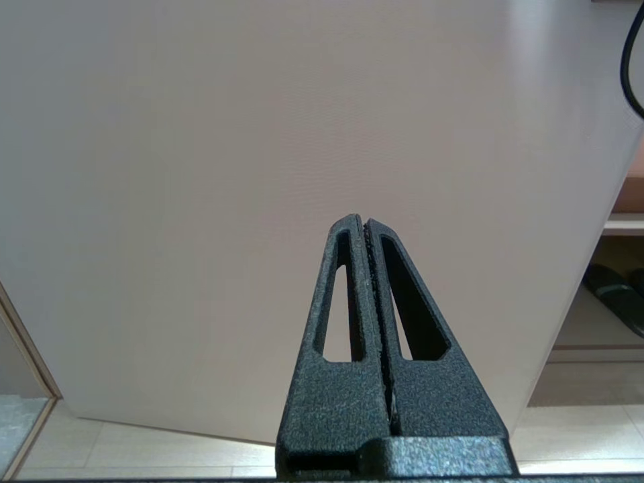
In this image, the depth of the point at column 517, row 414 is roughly 78.4 centimetres.
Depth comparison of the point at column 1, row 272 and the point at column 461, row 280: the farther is the point at column 1, row 272.
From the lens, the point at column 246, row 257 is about 65.3 centimetres away.
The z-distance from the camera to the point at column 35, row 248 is 69.9 centimetres.
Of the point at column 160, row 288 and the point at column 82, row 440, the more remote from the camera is the point at column 82, row 440.
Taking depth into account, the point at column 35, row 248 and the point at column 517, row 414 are 87.4 centimetres apart.
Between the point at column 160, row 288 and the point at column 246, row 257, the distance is 17.1 centimetres.
